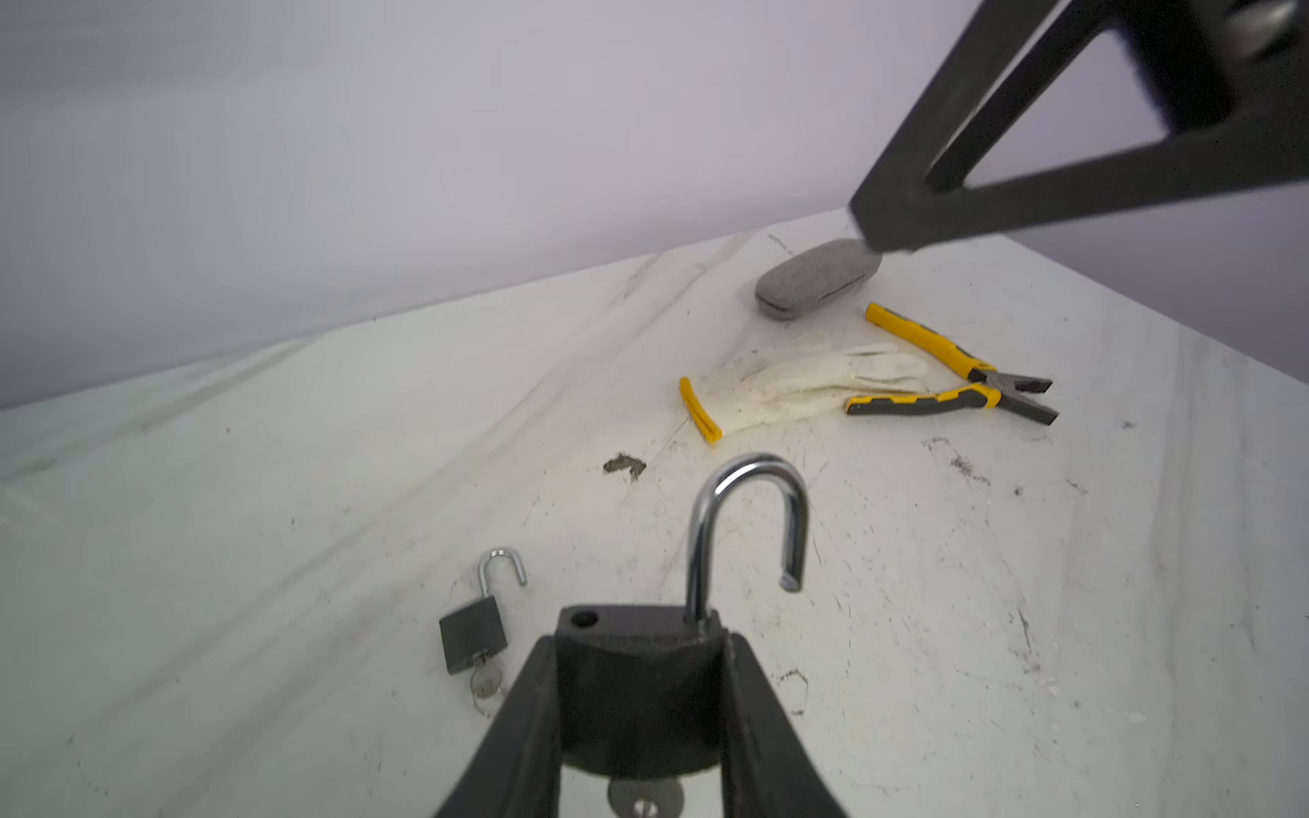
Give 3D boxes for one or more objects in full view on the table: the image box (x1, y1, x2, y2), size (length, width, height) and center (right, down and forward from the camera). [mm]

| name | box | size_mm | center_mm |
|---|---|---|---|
| white glove | [682, 333, 928, 444] | [201, 73, 23] | [125, -27, 398] |

